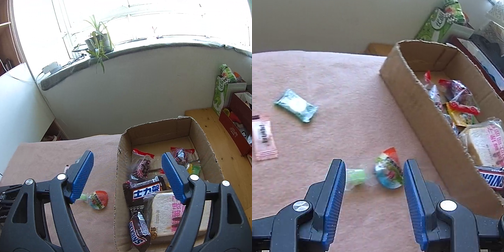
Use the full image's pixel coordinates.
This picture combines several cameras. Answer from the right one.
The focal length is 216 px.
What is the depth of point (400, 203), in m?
0.212
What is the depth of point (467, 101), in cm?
32.0
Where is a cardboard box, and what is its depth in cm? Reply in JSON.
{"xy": [424, 115], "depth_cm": 25.7}
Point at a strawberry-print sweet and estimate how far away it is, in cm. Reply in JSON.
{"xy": [388, 173], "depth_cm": 21.2}
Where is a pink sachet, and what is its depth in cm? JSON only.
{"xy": [263, 138], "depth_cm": 19.2}
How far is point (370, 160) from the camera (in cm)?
23.2
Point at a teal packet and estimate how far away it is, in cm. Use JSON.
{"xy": [295, 106], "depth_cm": 22.7}
